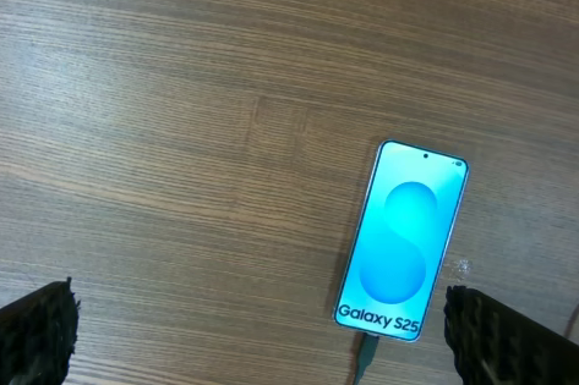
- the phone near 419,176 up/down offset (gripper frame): 0.065 metres down.
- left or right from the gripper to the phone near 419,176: Right.
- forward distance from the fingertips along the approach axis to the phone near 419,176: 0.193 metres.
